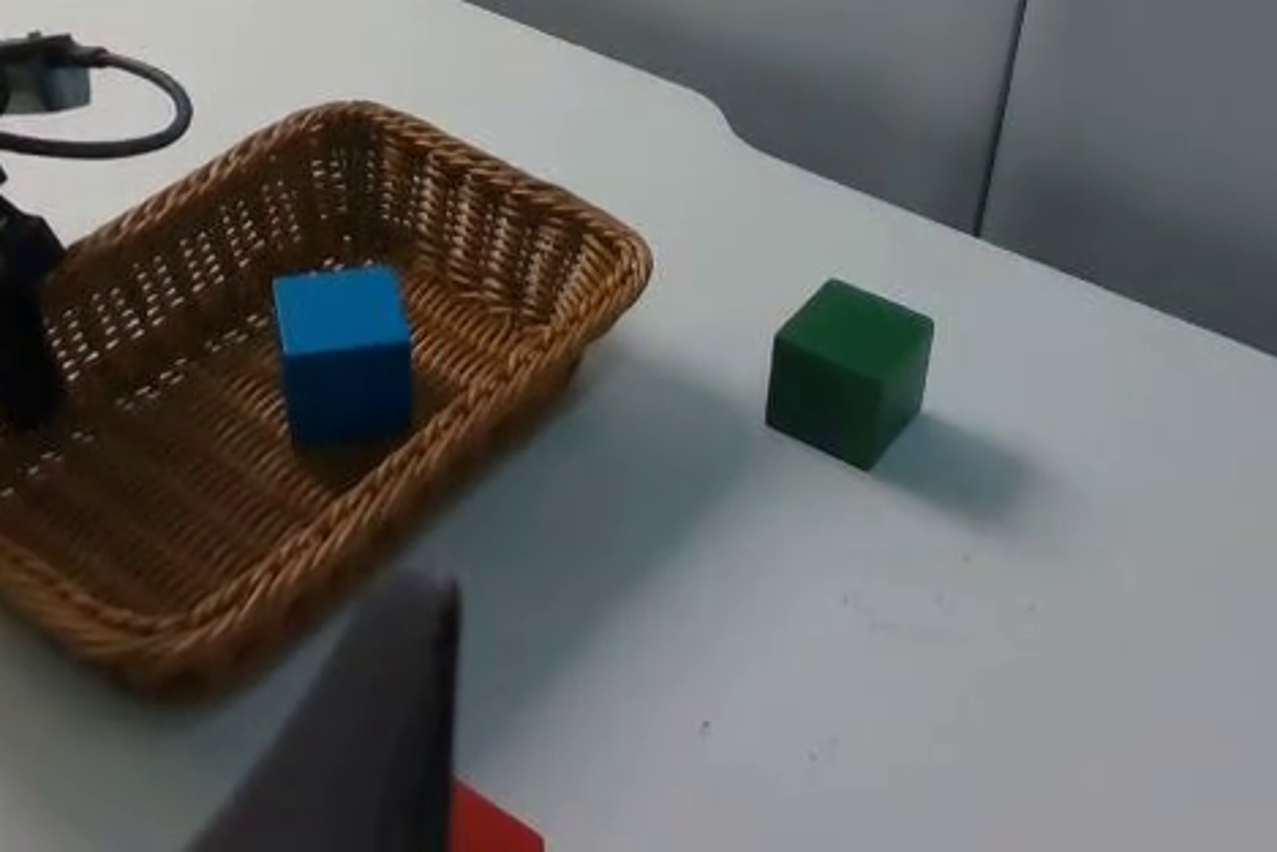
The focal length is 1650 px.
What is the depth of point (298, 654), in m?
0.611
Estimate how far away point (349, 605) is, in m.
0.628
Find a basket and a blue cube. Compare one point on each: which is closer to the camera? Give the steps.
Basket: pixel (562, 262), depth ≈ 73.3 cm
Blue cube: pixel (341, 349), depth ≈ 65.4 cm
Compare the depths: 65.4 < 73.3
Closer: blue cube
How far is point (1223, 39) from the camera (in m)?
0.766
